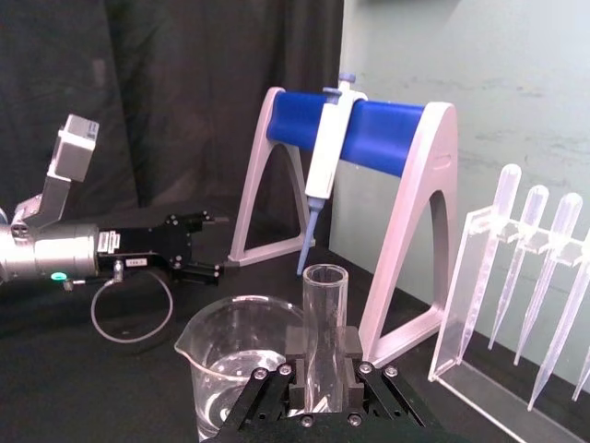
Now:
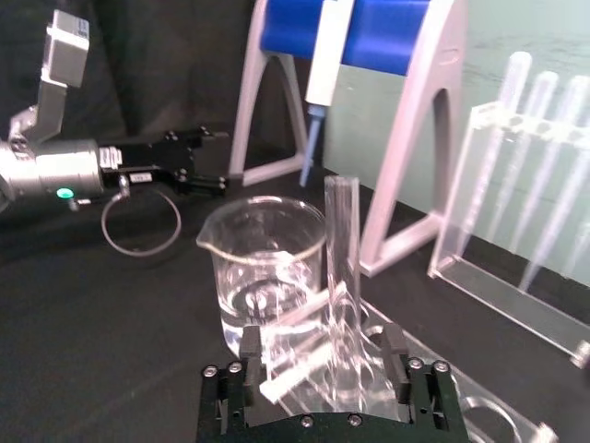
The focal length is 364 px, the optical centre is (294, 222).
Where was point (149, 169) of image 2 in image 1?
[146, 254]
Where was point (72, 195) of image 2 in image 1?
[66, 277]
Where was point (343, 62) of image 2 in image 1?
[342, 158]
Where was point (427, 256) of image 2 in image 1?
[428, 353]
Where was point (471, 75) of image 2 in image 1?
[474, 162]
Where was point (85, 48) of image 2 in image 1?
[91, 148]
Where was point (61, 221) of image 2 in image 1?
[56, 297]
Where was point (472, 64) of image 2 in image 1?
[474, 153]
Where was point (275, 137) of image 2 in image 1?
[281, 214]
